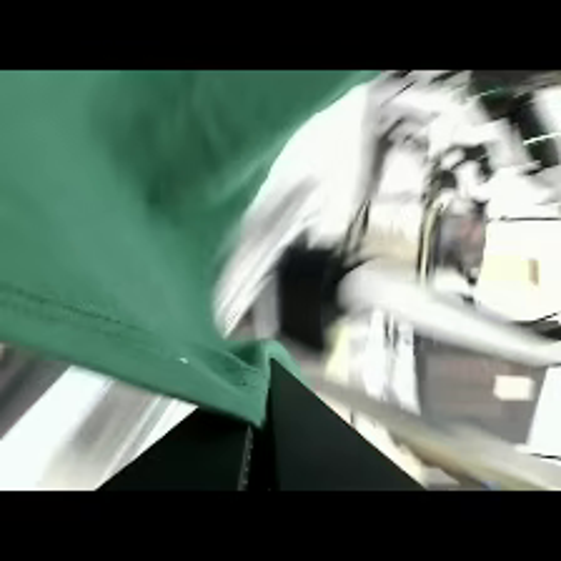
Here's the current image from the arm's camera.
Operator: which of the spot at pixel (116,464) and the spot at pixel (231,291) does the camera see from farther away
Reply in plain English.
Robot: I'd go with the spot at pixel (231,291).
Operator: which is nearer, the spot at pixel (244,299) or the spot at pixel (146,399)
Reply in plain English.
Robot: The spot at pixel (146,399) is closest.
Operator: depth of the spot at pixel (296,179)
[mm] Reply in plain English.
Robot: Around 793mm.
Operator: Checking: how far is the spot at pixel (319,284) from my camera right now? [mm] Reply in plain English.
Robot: Depth: 674mm.
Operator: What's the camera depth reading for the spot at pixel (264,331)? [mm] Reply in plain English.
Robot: I'd estimate 697mm.
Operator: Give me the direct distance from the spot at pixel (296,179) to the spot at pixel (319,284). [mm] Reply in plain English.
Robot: About 185mm apart.
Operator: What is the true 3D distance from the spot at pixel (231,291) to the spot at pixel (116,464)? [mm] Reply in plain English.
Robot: About 223mm apart.
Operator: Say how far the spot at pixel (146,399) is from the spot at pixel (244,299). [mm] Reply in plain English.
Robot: Estimated: 169mm.
